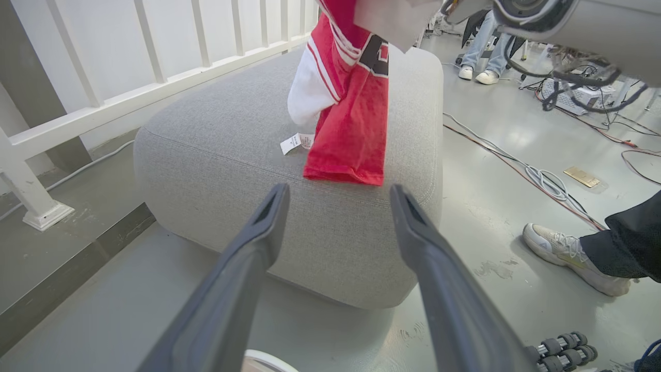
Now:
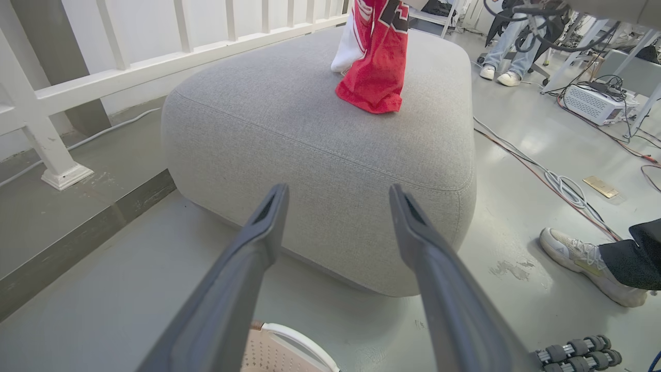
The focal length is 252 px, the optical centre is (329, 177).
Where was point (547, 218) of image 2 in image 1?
[529, 213]
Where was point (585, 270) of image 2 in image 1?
[569, 264]
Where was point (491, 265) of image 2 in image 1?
[474, 266]
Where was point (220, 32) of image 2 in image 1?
[194, 59]
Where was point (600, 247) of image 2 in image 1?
[581, 239]
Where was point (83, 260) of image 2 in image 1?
[69, 298]
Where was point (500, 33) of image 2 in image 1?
[474, 33]
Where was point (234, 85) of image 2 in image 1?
[199, 118]
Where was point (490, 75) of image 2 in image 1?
[469, 75]
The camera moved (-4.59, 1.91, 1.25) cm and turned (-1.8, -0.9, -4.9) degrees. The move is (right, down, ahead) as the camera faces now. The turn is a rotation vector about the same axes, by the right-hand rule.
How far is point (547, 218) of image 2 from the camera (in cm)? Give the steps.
Match in image 1: (529, 213)
Lens distortion: too large to triangulate
Depth ≈ 81.1 cm
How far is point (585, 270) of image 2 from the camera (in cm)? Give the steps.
Match in image 1: (569, 264)
Lens distortion: too large to triangulate
Depth ≈ 63.8 cm
